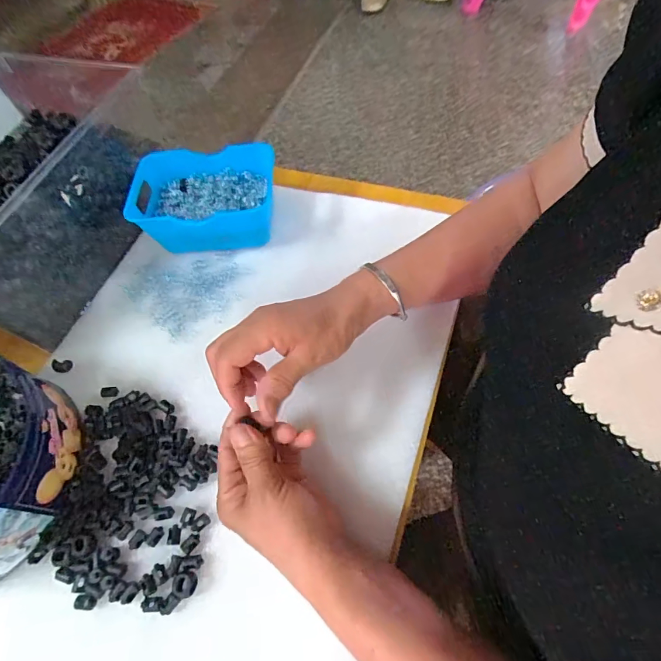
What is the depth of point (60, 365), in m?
0.41
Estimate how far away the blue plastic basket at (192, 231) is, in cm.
46.9
